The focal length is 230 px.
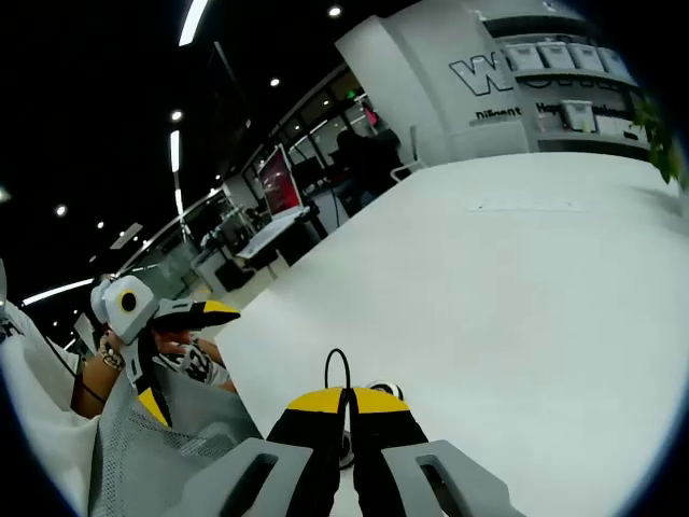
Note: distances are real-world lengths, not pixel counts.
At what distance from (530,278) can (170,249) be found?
5643mm

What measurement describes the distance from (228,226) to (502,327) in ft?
13.022

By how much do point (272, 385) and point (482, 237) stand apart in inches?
16.80

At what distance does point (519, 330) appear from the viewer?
0.191 meters

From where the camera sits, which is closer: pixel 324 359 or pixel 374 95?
pixel 324 359

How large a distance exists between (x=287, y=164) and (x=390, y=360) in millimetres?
647

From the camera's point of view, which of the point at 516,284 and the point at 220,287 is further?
the point at 220,287

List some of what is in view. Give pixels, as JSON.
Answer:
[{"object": "ring", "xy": [336, 369]}]

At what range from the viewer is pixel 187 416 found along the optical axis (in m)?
0.205

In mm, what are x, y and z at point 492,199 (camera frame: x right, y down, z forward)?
(354, -182, 454)

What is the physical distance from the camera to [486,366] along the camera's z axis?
0.599 feet

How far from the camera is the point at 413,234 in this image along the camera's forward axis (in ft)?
1.602

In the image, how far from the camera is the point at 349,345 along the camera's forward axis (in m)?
0.304

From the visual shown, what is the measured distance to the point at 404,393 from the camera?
20.6 cm

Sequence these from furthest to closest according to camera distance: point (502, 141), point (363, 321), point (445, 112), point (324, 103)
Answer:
point (324, 103) → point (445, 112) → point (502, 141) → point (363, 321)

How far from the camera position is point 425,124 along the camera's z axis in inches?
71.88

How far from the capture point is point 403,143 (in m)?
2.106

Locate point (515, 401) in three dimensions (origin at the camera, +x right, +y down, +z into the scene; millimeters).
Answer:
(148, 112, 137)
